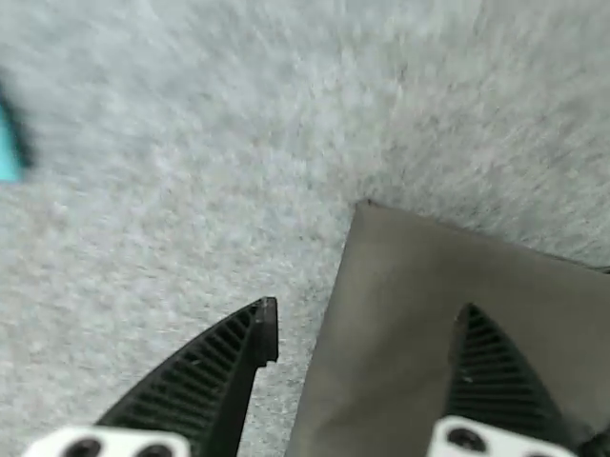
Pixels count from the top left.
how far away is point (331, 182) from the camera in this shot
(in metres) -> 0.154 m
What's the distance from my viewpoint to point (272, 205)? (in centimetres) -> 15.8 cm
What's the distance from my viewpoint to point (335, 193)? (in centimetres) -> 15.6 cm
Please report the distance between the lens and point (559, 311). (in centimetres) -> 15.9 cm
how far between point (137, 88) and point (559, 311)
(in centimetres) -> 16.8 cm
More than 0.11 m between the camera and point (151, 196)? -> yes
